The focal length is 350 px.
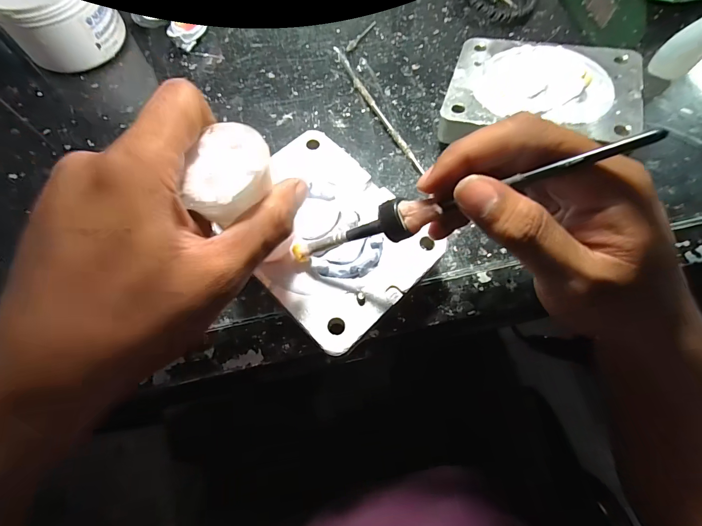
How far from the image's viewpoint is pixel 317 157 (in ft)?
0.851

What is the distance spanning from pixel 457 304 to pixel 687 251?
0.643ft

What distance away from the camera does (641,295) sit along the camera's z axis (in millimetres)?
150

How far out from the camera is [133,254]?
0.122 m

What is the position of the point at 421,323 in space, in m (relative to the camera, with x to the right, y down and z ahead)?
(0.051, 0.044, 0.254)

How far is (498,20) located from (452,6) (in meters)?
0.051

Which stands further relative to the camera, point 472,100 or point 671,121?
point 671,121

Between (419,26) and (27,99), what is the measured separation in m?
0.376

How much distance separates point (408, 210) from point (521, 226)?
0.052 metres

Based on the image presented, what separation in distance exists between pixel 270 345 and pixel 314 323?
5.2cm

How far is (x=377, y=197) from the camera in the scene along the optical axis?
24.6 centimetres

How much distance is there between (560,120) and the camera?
10.14 inches

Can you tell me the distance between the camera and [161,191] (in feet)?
0.420

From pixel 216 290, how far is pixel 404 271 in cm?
12.5

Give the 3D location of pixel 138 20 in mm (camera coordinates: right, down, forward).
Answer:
(-200, -229, 331)

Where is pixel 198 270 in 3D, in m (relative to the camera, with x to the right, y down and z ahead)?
(-0.059, 0.003, 0.136)

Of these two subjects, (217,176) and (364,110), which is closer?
(217,176)

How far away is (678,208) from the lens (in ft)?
0.955

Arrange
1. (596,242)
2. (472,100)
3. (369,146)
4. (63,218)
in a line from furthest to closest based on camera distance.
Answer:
1. (369,146)
2. (472,100)
3. (596,242)
4. (63,218)

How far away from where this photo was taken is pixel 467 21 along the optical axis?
36.6 cm

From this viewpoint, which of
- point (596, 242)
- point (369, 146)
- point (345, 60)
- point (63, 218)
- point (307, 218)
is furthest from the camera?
point (345, 60)

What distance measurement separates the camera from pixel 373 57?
34.2cm

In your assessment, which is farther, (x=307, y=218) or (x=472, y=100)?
(x=472, y=100)
